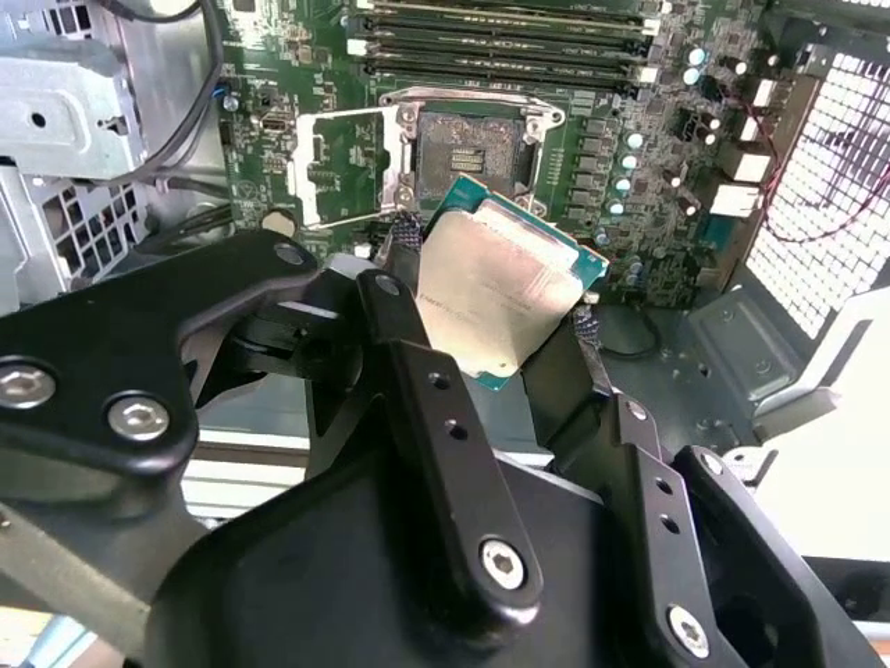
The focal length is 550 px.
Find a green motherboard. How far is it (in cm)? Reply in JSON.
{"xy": [579, 110], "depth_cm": 30.2}
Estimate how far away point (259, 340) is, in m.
0.101
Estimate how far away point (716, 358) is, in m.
0.293
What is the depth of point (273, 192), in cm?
33.6
